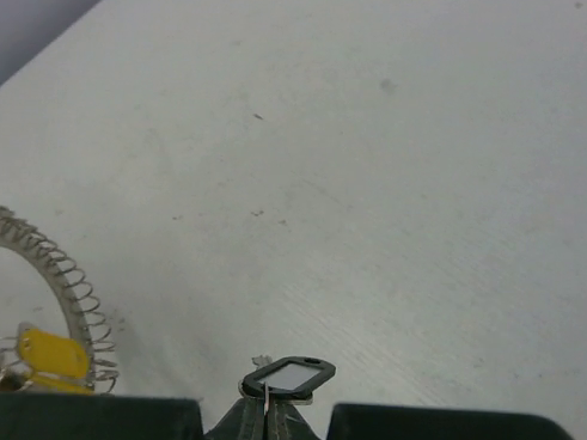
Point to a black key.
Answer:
(304, 361)

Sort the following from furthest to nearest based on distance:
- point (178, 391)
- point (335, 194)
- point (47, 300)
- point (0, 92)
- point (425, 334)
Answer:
point (0, 92) > point (47, 300) > point (335, 194) > point (178, 391) > point (425, 334)

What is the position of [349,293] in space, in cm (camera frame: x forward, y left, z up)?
(34.6, -4.0, -5.3)

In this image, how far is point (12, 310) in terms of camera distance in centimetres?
43.0

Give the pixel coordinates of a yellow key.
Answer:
(52,353)

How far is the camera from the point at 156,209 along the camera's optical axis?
0.43 metres

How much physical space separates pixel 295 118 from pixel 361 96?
6.3 cm

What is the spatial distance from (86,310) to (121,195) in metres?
0.12

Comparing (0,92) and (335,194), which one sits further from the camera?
(0,92)

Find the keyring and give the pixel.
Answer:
(65, 272)

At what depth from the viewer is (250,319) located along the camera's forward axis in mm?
358

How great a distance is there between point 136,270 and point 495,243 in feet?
0.94

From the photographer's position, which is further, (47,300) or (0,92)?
(0,92)

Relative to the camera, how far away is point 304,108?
43.8 centimetres

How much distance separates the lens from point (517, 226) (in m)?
0.33

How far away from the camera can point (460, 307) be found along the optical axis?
32.0 cm

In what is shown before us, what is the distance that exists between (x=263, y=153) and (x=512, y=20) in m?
0.25

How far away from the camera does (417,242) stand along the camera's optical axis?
1.146 feet

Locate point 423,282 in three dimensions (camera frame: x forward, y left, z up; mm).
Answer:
(335, -90, -43)

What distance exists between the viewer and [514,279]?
0.32 m
